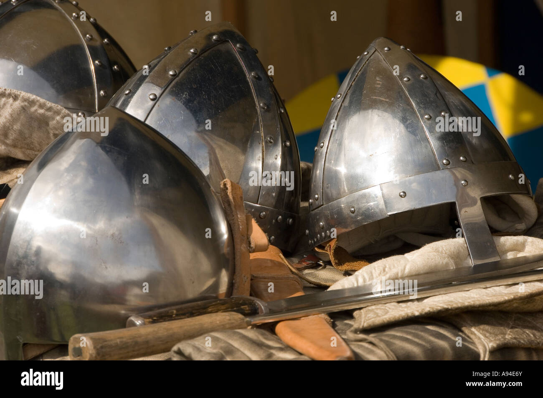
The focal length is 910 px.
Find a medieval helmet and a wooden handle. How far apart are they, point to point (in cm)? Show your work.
Medieval helmet: pixel (223, 121), depth ≈ 109.5 cm
Wooden handle: pixel (150, 336), depth ≈ 78.1 cm
Difference across the image ≈ 21.7 cm
Depth difference = 109.5 − 78.1 = 31.4 cm
Straight-line distance = √(difference across the image² + depth difference²) = √(21.7² + 31.4²) = 38.2 cm
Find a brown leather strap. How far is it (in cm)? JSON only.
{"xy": [238, 235], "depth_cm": 92.9}
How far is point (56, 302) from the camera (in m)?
0.84
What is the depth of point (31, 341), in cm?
85.1
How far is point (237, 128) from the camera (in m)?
1.10
